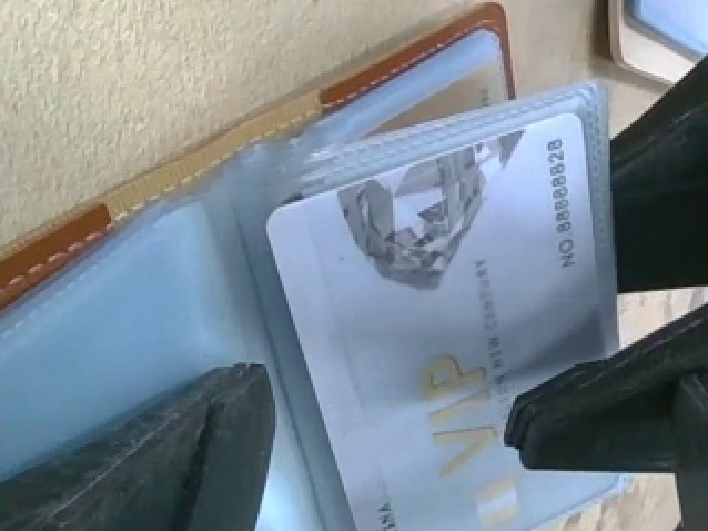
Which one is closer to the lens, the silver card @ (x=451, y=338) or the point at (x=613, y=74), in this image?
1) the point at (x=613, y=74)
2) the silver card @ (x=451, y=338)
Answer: 2
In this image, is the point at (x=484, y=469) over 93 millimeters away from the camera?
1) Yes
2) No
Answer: 1
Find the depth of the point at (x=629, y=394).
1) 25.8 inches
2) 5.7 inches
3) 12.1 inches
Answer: 2
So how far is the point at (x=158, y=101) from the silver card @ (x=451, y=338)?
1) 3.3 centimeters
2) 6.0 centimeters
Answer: 2
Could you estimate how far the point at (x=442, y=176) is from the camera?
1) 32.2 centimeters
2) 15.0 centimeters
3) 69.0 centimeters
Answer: 2
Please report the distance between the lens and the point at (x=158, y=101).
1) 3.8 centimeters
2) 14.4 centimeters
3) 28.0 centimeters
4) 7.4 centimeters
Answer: 2
